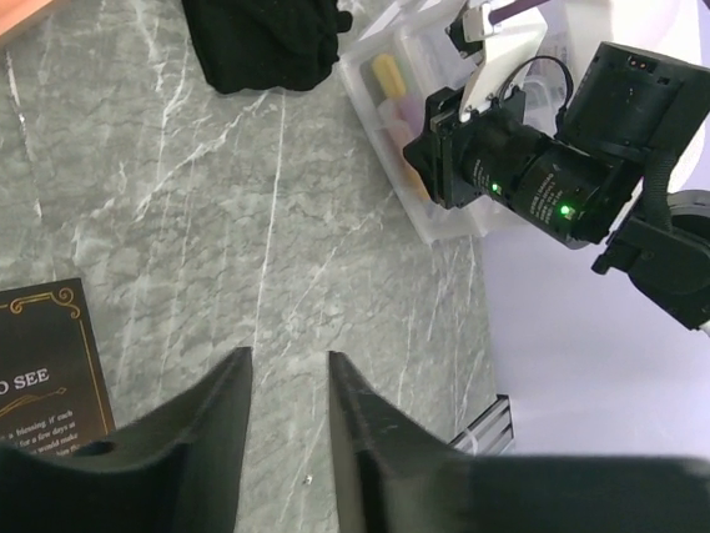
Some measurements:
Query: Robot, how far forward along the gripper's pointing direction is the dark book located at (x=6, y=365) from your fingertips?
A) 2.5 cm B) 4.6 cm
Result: B
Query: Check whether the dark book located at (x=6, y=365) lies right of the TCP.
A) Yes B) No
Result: B
